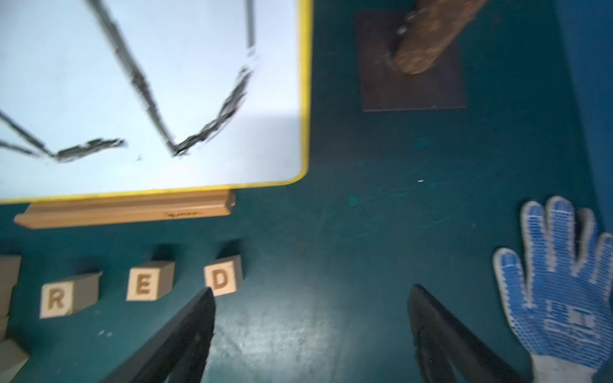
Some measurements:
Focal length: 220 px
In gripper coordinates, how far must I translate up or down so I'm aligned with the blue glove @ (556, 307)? Move the gripper 15.8 centimetres down.
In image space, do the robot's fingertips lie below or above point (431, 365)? The robot's fingertips appear above point (431, 365) in the image.
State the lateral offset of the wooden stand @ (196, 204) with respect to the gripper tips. 10.8 centimetres to the left or so.
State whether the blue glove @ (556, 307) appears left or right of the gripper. right
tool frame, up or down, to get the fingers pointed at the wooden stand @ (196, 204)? You'd move down.
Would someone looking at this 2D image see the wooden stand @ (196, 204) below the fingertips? No.
